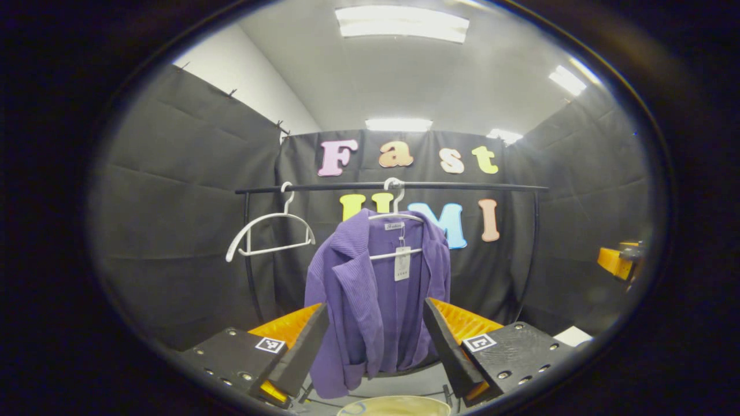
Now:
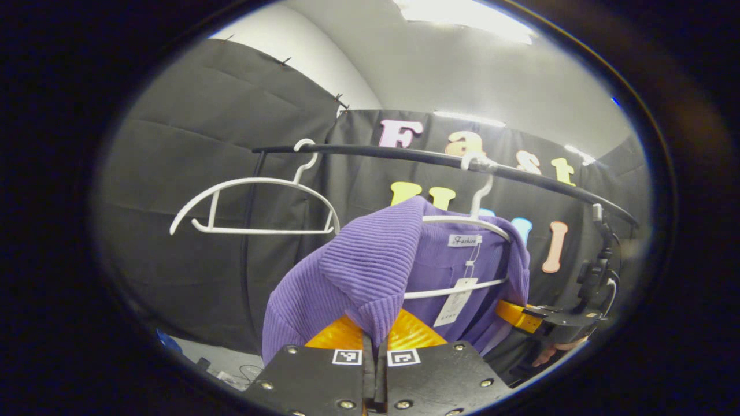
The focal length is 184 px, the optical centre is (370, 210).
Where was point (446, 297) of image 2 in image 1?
[394, 259]
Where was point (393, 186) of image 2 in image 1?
[342, 199]
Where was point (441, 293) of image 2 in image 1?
[389, 256]
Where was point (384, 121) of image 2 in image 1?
[323, 143]
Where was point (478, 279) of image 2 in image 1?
[411, 247]
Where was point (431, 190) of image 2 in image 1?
[373, 197]
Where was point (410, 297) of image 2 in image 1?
[373, 258]
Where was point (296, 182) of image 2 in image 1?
[286, 213]
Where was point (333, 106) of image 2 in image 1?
[275, 133]
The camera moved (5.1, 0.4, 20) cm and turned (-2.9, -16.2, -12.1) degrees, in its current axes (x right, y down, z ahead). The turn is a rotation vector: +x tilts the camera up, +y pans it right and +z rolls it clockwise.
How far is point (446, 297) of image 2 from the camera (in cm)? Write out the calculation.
In image 1: (394, 259)
Lens distortion: too large to triangulate
Estimated depth ≈ 19.5 cm
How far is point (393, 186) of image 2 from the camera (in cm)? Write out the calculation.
In image 1: (342, 199)
Lens distortion: small
Without the rotation = (342, 199) rotated by (2.9, 16.2, 12.1) degrees = (398, 190)
Shift in x = 398 - 393 = 5 px, too small to triangulate
Estimated depth ≈ 98.9 cm
